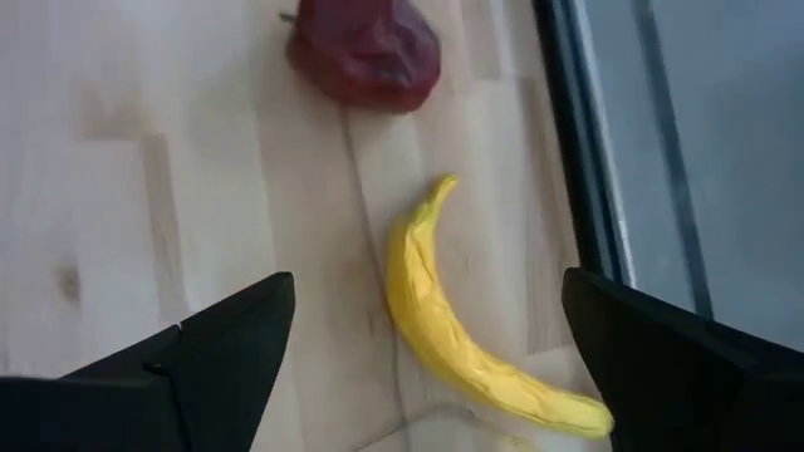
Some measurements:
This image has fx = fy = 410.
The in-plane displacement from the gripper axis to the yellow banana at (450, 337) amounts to 1.3 cm right and 6.4 cm down.
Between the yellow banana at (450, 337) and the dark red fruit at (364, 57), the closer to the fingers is the yellow banana.
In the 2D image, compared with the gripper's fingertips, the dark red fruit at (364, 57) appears higher.
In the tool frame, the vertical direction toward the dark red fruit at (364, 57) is up.
